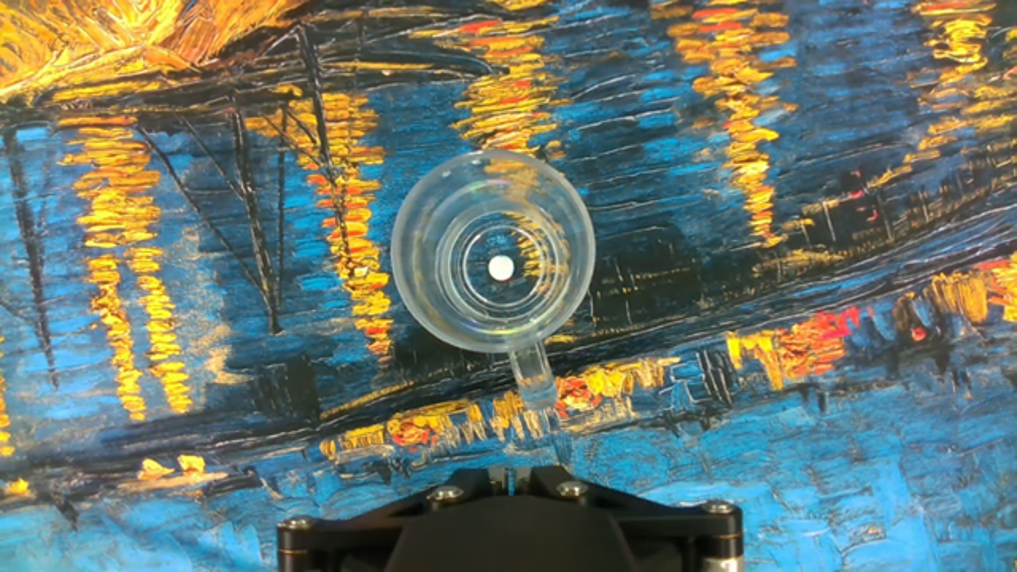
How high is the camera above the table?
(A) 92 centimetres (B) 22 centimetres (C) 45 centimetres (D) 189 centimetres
C
